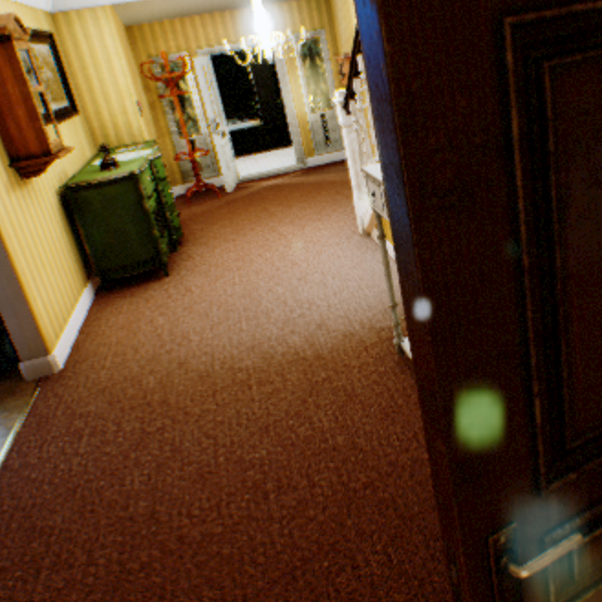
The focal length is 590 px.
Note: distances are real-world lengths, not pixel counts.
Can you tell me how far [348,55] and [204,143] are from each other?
3135mm

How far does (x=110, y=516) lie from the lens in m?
3.38

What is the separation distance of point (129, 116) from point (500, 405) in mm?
8318

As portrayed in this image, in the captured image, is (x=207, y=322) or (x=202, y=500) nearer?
(x=202, y=500)

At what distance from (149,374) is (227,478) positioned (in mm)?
1570

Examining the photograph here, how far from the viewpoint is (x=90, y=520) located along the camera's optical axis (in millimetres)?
3397

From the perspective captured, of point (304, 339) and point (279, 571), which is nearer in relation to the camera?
point (279, 571)

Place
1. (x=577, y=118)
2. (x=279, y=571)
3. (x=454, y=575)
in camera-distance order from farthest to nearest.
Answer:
(x=279, y=571)
(x=454, y=575)
(x=577, y=118)

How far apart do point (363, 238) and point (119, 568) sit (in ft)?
14.0

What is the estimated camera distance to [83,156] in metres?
7.64

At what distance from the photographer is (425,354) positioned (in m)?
0.99

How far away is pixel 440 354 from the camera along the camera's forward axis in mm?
979

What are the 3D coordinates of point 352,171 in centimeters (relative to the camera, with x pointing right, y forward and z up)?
(59, 627, 143)

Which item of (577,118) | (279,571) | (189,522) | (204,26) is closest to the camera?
(577,118)

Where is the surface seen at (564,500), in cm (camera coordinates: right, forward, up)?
(56, 122, -42)

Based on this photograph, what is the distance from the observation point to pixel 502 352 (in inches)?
40.3

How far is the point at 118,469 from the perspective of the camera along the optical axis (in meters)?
3.74

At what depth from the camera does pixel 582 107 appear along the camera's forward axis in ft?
2.95

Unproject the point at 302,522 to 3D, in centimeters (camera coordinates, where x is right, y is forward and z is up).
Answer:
(4, 298, -106)

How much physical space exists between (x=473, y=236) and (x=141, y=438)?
3.43 m

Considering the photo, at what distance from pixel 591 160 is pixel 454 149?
0.93 feet

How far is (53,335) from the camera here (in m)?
5.18

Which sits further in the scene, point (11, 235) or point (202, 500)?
point (11, 235)
